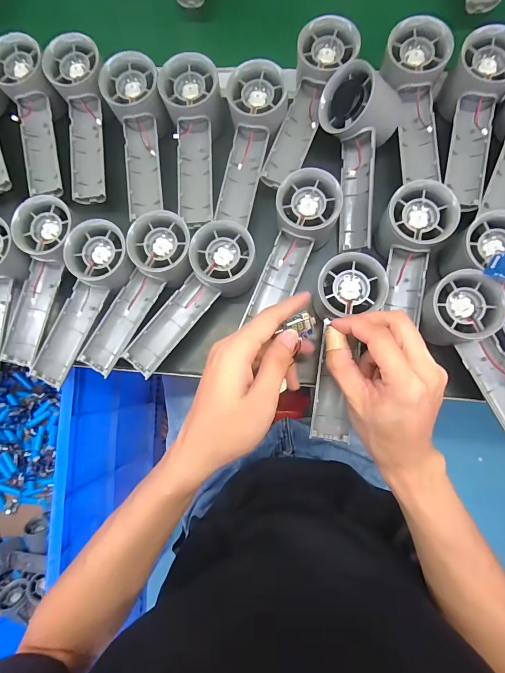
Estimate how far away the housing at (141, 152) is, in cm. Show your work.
Opposite edges: (122, 52), (158, 210)
Physical size ≈ 16.3 cm
Size in the image = √((158 − 122)² + (210 − 52)²) = 162 px
Focal length ≈ 350 px
Depth = focal length × physical size / size in the image = 350 × 16.3 / 162 = 35.2 cm
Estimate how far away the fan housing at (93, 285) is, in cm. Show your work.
Opposite edges: (114, 224), (37, 378)
Physical size ≈ 16.1 cm
Size in the image = √((114 − 37)² + (378 − 224)²) = 172 px
Depth = focal length × physical size / size in the image = 350 × 16.1 / 172 = 32.8 cm
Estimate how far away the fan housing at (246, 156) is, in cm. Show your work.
Opposite edges: (259, 59), (245, 228)
Physical size ≈ 16.3 cm
Size in the image = √((259 − 245)² + (228 − 59)²) = 170 px
Depth = focal length × physical size / size in the image = 350 × 16.3 / 170 = 33.6 cm
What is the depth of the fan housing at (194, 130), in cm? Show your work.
Opposite edges: (182, 52), (210, 221)
Physical size ≈ 16.9 cm
Size in the image = √((210 − 182)² + (221 − 52)²) = 171 px
Depth = focal length × physical size / size in the image = 350 × 16.9 / 171 = 34.6 cm
